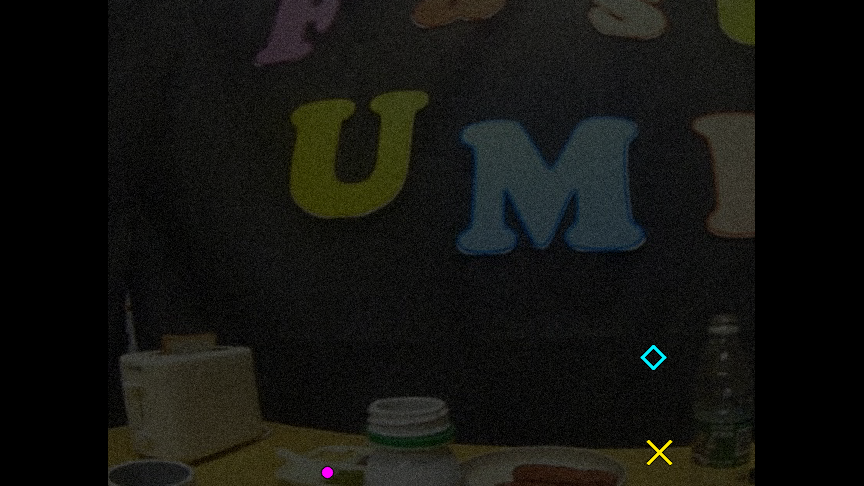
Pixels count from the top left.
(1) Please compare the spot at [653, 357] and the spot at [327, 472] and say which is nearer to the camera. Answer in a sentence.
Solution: The closer one is the spot at [327, 472].
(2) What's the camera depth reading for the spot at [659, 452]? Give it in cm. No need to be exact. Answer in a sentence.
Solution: The spot at [659, 452] sits about 61 centimeters away.
